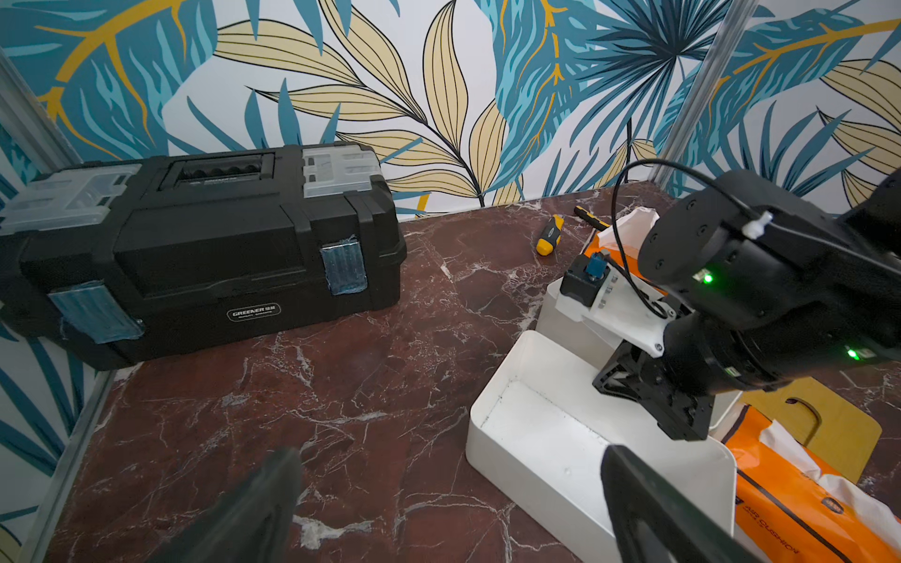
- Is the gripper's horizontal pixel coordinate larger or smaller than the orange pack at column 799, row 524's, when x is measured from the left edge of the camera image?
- Smaller.
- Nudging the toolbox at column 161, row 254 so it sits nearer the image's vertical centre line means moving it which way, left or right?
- Right.
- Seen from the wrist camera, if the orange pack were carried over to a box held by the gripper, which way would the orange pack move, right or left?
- Left.
